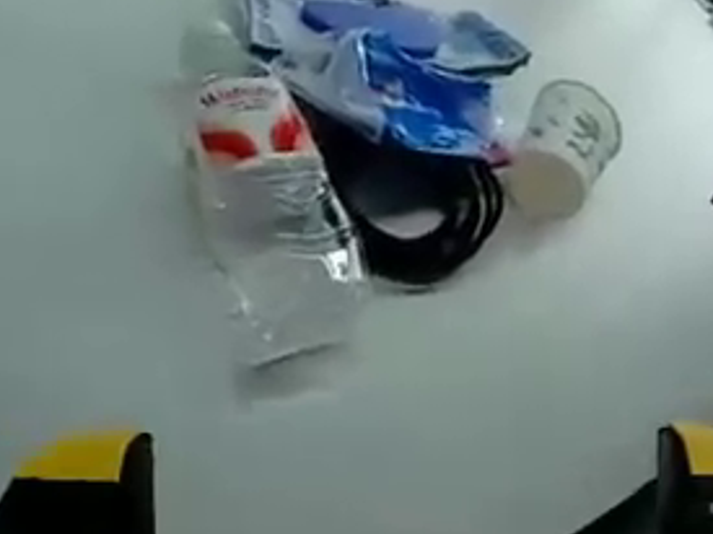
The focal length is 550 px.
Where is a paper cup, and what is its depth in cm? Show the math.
Position in the image: (571, 138)
Opposite edges: (527, 130), (598, 177)
Size in the image = √((598 - 527)² + (177 - 130)²) = 85 px
Actual size ≈ 5.4 cm
Distance from the camera = focal length × actual size / size in the image = 550 × 5.4 / 85 = 34.9 cm
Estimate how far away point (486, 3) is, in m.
0.548
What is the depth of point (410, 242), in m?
0.284
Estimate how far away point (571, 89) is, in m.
0.362
